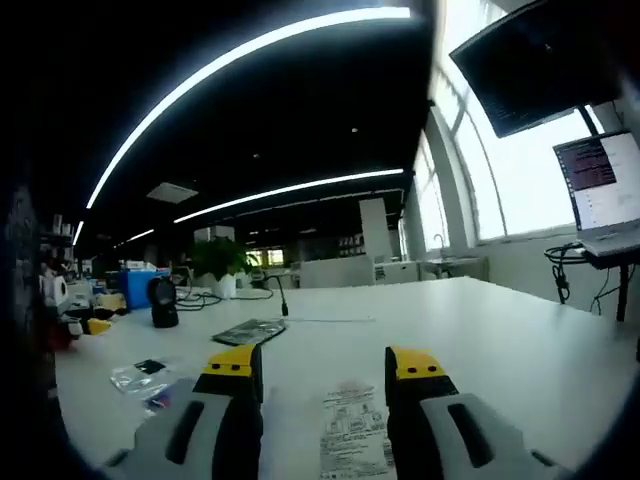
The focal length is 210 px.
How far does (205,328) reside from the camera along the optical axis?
429mm

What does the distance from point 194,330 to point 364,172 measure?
4015mm

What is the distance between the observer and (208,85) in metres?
1.486

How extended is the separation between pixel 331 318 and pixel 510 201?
1.404 meters

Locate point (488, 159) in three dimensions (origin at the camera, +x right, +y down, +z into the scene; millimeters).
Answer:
(1186, -668, 1189)

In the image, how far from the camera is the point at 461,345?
250 millimetres

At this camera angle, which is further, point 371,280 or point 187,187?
point 187,187

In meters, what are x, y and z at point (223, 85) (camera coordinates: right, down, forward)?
(-1.183, -1.756, 1.565)

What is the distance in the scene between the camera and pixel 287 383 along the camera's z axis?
215 mm

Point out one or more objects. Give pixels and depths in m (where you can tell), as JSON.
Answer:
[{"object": "black scanner", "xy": [163, 301], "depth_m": 0.403}, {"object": "laptop", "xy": [600, 191]}]

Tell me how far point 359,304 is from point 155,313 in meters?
0.605

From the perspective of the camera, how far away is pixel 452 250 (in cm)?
219.8

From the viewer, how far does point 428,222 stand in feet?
11.255

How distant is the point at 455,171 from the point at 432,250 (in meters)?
1.769

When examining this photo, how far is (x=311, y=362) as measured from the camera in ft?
0.901

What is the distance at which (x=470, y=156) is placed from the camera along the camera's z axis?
1.474 metres

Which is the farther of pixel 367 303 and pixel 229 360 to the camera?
pixel 367 303

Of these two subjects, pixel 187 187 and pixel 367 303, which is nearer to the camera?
pixel 367 303
